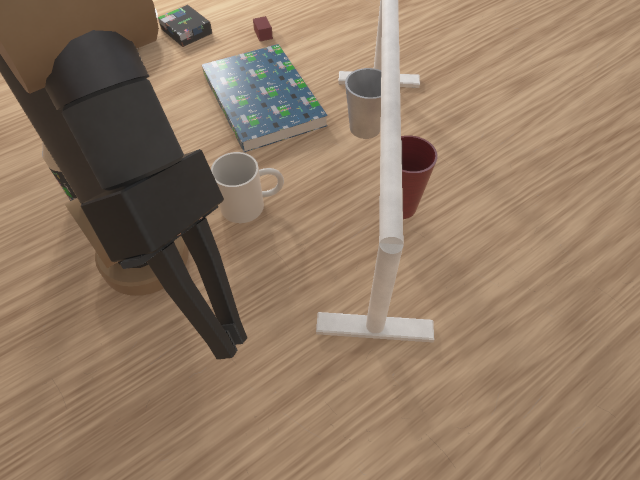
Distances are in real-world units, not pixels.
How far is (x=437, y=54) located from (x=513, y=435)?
77.0cm

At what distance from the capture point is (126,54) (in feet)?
1.236

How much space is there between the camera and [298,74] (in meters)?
0.980

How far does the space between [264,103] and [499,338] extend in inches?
22.66

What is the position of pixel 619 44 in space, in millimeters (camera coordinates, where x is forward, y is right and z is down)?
(1076, 641, -419)

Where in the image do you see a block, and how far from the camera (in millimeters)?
(262,28), 1066 millimeters

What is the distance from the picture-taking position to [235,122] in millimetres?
902

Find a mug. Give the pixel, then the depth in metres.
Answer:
[247, 194], 0.755 metres

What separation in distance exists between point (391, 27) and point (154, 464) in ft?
2.181

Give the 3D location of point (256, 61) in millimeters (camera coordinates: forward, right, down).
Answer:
(1004, -127, -357)

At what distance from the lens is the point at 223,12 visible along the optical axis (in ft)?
3.779

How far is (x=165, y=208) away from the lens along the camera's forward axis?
15.78 inches

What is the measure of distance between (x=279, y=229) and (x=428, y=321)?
271mm

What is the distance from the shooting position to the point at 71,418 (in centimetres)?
62.9

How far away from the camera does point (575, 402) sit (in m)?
0.639

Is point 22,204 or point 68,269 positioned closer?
point 68,269

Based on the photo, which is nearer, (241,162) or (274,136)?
(241,162)

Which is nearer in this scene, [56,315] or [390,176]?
[390,176]

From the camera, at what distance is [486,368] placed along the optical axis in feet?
2.181
